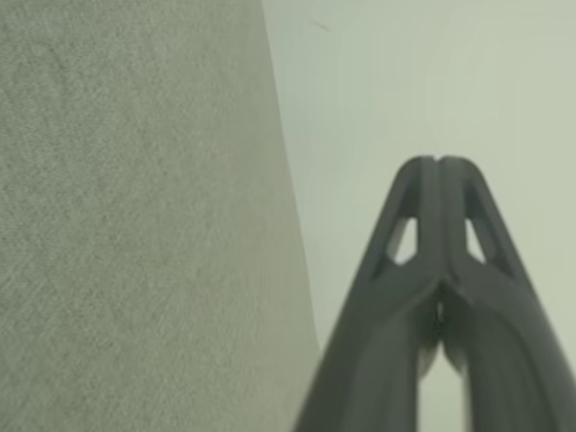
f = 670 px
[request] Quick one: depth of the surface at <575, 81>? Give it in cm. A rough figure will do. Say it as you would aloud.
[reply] Fifty-one centimetres.
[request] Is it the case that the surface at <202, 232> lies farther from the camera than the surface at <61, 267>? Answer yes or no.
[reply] Yes.
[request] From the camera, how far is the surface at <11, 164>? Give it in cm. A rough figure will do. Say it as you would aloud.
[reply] Twenty centimetres.
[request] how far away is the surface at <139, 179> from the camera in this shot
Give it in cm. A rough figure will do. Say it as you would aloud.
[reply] Twenty-eight centimetres.
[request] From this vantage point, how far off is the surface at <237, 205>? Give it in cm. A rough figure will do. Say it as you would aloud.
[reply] Thirty-nine centimetres.
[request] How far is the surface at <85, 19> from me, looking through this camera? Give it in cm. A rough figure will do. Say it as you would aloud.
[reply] Twenty-three centimetres.
